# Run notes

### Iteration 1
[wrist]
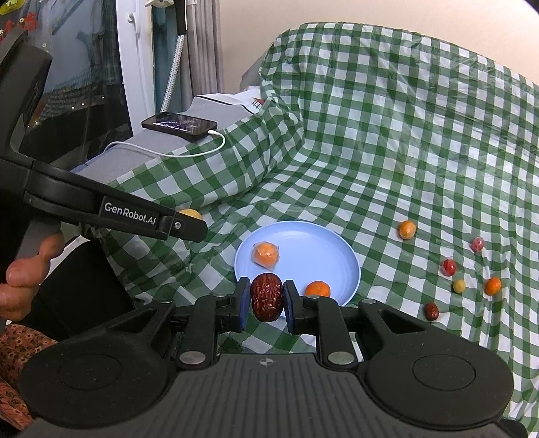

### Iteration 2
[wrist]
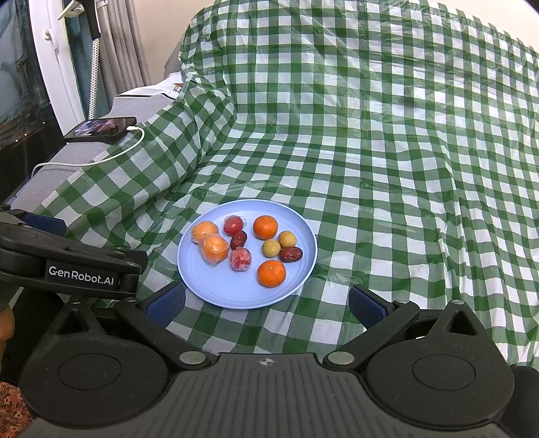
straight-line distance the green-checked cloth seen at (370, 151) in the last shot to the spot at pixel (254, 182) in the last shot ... 11.5 in
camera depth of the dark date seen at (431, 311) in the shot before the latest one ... 12.4 in
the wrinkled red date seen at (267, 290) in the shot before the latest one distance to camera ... 4.8 in
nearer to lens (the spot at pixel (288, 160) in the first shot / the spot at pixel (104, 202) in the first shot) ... the spot at pixel (104, 202) in the first shot
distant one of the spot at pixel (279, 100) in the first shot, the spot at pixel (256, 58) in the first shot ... the spot at pixel (256, 58) in the first shot
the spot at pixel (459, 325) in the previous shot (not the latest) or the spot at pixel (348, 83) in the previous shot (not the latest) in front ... the spot at pixel (459, 325) in the previous shot (not the latest)
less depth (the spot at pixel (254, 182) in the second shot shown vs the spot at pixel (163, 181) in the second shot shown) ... the spot at pixel (163, 181) in the second shot shown
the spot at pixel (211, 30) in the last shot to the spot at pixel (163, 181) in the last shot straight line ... 19.9 in
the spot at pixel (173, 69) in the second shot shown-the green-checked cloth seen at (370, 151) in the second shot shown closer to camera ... the green-checked cloth seen at (370, 151) in the second shot shown
